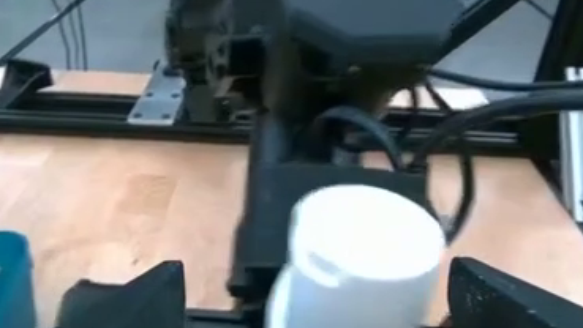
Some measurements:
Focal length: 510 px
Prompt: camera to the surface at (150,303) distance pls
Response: 8.1cm.

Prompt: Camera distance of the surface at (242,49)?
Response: 23.7cm.

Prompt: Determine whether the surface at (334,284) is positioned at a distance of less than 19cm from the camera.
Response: Yep

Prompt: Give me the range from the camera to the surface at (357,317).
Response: Approximately 8.7cm.

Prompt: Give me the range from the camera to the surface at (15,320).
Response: The depth is 29.4cm.

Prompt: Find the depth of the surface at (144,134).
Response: The camera is 55.2cm from the surface at (144,134).

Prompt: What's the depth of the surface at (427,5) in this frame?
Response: Roughly 18.5cm from the viewpoint.

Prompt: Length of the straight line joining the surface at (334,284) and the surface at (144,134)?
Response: About 49.8cm.

